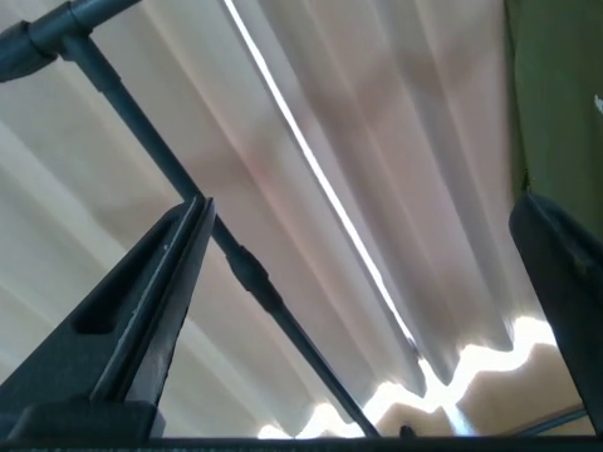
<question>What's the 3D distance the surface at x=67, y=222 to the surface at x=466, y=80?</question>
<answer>75.5 centimeters</answer>
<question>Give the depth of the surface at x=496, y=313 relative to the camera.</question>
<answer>96.4 centimeters</answer>
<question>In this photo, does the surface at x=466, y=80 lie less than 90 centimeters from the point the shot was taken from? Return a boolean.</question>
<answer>true</answer>
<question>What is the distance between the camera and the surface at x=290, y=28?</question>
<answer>60.7 centimeters</answer>
